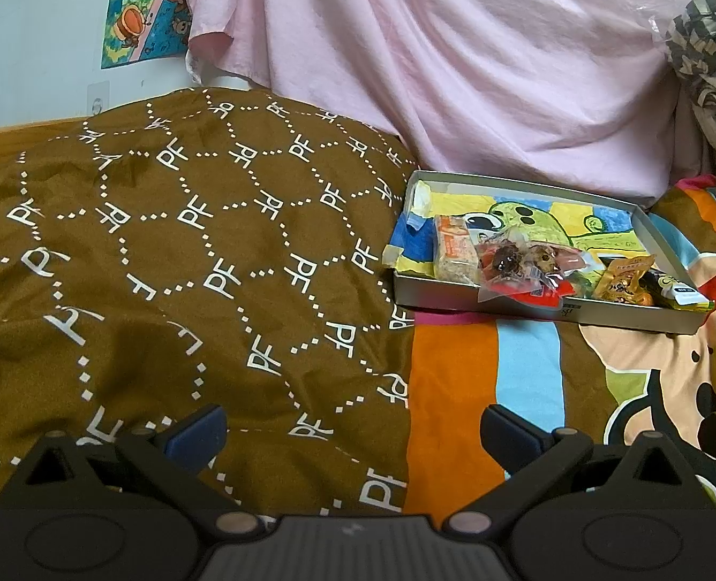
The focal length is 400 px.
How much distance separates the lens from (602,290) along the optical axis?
1.141 ft

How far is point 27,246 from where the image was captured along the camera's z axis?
0.175 m

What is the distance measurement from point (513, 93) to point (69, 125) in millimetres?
615

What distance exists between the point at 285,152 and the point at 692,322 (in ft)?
1.571

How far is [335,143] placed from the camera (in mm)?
445

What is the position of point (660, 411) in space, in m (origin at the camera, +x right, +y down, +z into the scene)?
(0.274, 0.104, 0.269)

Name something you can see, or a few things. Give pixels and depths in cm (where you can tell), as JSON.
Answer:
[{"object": "striped cover", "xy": [484, 368], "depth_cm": 30.5}, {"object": "brown quilt", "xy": [148, 261], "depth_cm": 26.9}, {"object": "tray", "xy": [538, 308]}]

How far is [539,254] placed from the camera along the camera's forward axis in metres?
0.335

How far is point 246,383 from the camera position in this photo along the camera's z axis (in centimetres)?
23.8

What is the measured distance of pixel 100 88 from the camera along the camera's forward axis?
0.609m

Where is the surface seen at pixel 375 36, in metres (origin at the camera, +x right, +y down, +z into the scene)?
(0.026, -0.373, 0.494)

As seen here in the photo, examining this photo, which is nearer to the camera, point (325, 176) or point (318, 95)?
point (325, 176)

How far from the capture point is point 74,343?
0.151 meters

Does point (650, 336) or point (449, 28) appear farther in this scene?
point (449, 28)

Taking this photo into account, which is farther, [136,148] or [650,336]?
[650,336]

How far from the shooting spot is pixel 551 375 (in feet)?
0.999

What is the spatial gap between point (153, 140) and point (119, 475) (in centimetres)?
33.6

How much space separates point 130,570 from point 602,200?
2.073 feet
